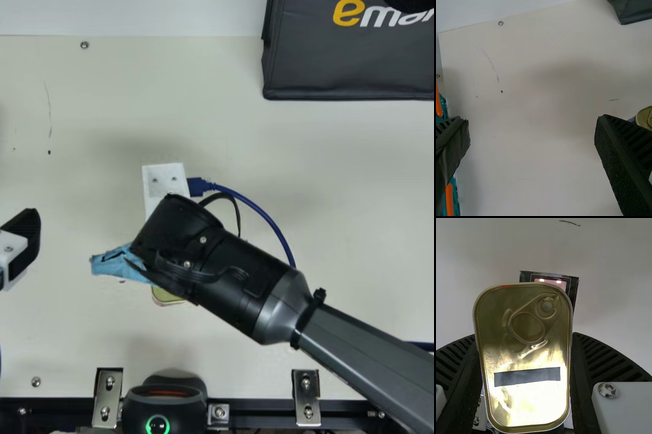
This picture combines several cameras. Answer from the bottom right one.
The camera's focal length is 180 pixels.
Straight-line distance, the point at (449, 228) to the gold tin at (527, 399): 21.2 cm.
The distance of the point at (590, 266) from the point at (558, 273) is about 3.7 cm.
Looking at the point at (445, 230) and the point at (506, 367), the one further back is the point at (445, 230).
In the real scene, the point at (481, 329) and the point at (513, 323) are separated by 1.8 cm, point to point.
